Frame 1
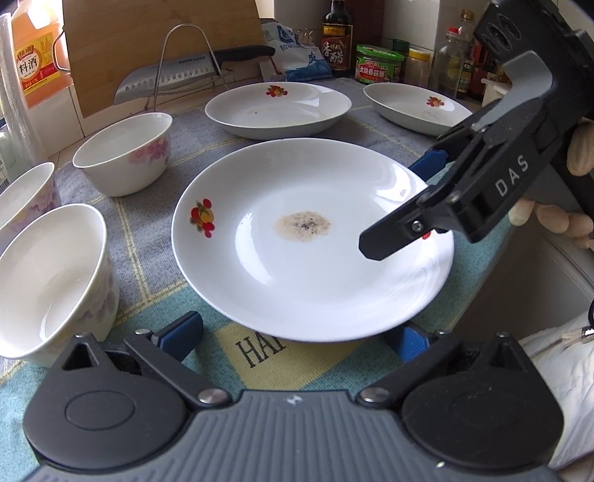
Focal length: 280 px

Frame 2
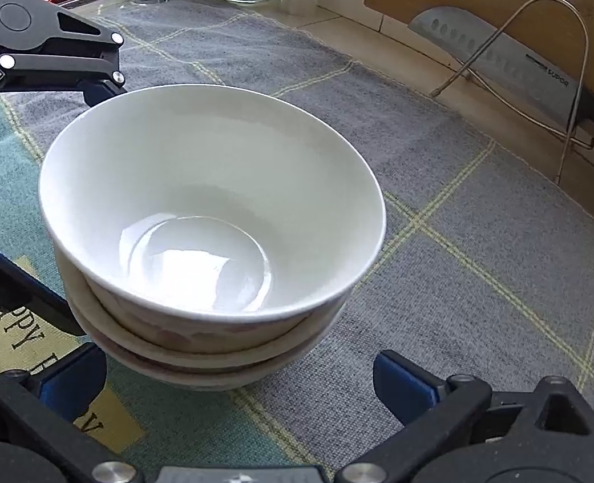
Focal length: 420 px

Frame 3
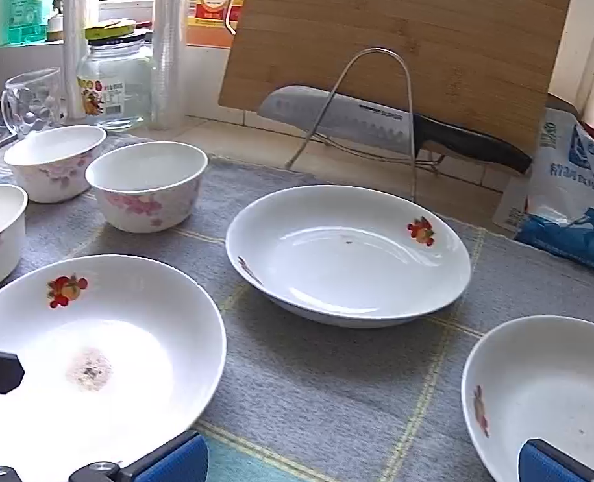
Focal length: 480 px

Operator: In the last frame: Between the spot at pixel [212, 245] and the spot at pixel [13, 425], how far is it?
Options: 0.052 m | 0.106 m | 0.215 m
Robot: 0.215 m
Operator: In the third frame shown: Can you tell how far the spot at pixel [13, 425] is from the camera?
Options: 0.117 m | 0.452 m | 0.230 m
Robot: 0.230 m
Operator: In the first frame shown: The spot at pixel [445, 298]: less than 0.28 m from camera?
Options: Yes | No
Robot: Yes
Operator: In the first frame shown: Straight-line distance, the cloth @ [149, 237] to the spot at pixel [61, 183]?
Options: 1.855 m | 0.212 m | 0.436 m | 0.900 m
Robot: 0.212 m
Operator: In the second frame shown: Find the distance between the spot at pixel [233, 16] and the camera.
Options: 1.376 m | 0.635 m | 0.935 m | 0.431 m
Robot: 0.431 m
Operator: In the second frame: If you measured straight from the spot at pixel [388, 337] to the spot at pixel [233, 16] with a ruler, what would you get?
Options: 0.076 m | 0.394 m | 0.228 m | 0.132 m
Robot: 0.394 m
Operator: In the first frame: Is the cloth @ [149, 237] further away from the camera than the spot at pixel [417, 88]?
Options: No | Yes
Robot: No
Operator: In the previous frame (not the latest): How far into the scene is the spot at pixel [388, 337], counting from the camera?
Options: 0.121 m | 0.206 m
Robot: 0.206 m
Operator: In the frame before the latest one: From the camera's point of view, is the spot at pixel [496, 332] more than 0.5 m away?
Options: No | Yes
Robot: No
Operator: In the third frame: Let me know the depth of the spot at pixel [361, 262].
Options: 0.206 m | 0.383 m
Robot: 0.383 m
